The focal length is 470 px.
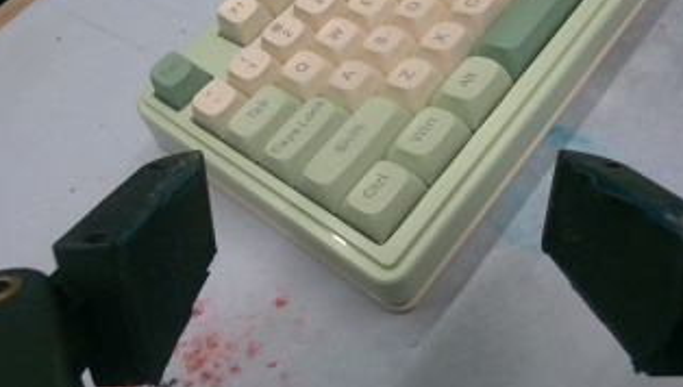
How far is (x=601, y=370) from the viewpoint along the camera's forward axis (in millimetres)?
119

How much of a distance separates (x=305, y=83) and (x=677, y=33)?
135 mm

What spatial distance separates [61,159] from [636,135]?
0.841 feet

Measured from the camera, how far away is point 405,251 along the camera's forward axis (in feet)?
0.436

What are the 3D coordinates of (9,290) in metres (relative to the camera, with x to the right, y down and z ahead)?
(-0.050, 0.015, 0.071)

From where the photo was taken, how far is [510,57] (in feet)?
0.494

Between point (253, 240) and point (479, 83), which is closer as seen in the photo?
point (479, 83)

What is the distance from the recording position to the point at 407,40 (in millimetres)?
167

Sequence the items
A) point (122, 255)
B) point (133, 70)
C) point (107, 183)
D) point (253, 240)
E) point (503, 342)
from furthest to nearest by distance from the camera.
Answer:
1. point (133, 70)
2. point (107, 183)
3. point (253, 240)
4. point (503, 342)
5. point (122, 255)

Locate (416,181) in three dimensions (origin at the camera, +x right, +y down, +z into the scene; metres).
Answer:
(0.022, -0.003, 0.138)

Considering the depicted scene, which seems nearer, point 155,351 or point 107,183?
point 155,351

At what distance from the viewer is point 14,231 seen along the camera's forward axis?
0.225 meters

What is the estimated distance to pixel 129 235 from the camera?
75mm

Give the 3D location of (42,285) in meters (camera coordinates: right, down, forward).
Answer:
(-0.045, 0.014, 0.072)

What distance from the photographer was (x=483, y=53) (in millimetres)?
157

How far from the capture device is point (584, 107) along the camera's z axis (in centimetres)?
16.4

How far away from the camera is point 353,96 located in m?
0.161

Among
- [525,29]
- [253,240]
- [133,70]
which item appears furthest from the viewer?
[133,70]

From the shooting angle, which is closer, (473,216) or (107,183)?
(473,216)

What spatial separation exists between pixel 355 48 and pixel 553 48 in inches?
2.69

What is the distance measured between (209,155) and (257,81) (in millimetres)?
32

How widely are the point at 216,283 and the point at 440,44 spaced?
115 mm

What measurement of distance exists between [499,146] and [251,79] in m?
0.091
